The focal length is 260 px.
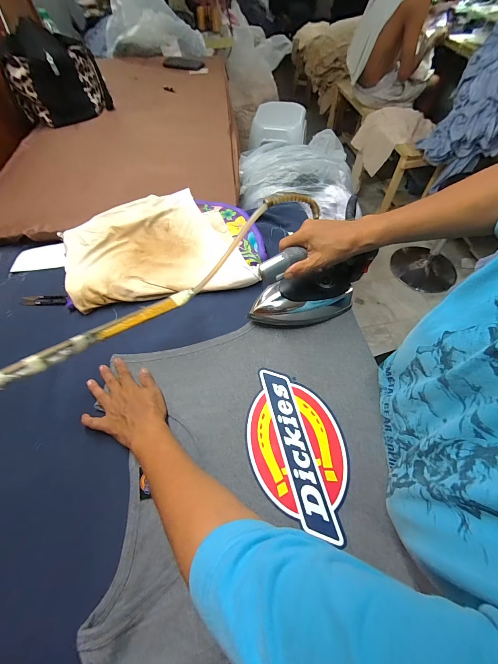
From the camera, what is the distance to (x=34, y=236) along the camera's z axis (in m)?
0.585

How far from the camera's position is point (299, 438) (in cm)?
37.9

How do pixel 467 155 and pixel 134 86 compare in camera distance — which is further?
pixel 467 155

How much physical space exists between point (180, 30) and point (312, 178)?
1.273 metres

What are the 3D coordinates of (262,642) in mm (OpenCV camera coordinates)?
(7, 165, 139)

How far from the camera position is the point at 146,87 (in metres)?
1.007

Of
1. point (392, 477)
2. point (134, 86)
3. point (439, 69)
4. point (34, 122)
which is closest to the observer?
point (392, 477)

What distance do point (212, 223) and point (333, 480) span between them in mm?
525

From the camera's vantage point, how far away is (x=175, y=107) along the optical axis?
0.986m

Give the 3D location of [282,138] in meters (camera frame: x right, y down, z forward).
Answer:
(0.181, -1.046, 1.418)

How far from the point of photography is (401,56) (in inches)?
62.82

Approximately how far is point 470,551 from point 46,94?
1.321 meters

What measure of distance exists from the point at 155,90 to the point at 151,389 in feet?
3.918

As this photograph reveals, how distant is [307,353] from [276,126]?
57.66 inches

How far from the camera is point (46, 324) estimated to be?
493 millimetres

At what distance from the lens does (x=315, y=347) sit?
0.452 m

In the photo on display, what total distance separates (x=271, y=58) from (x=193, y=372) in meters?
2.551

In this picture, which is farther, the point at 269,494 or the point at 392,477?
the point at 269,494

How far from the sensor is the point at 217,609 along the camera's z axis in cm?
16.5

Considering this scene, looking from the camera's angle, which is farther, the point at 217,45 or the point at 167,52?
the point at 217,45

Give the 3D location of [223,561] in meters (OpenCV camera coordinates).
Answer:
(-0.018, 0.161, 0.184)

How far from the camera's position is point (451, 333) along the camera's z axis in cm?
24.3

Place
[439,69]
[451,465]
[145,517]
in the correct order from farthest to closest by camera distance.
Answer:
1. [439,69]
2. [145,517]
3. [451,465]
